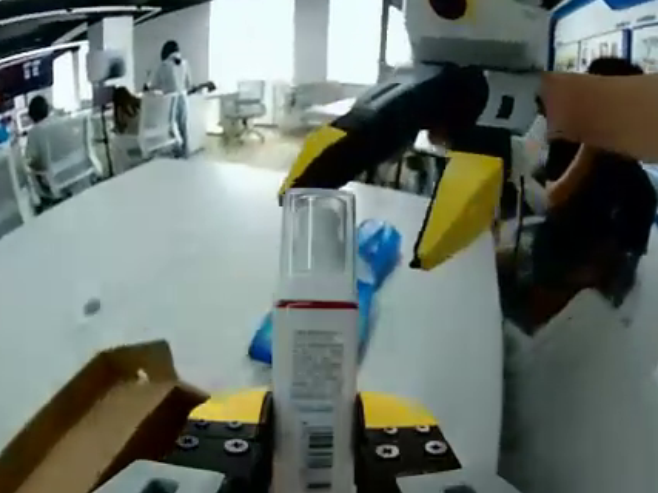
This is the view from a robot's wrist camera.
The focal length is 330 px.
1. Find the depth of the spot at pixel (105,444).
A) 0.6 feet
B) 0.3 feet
A) 0.6 feet
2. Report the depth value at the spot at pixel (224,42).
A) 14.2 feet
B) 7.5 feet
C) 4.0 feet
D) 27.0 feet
A) 14.2 feet
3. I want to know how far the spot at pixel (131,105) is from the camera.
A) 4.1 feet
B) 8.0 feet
B) 8.0 feet
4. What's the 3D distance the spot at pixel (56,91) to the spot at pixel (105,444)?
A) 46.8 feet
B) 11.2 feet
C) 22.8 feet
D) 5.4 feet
C) 22.8 feet
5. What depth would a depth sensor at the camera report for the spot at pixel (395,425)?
0.3 feet.
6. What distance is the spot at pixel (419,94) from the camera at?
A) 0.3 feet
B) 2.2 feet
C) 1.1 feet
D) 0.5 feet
D) 0.5 feet
